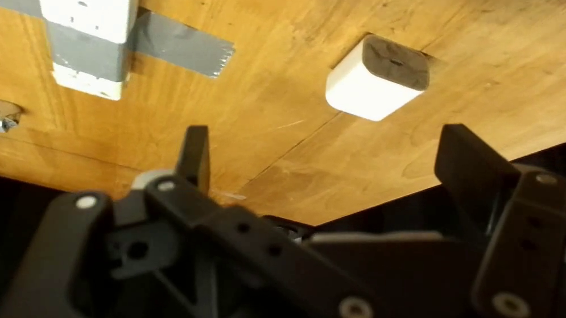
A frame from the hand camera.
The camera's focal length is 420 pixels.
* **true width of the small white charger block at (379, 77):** 49 mm
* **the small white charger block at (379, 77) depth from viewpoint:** 222 mm
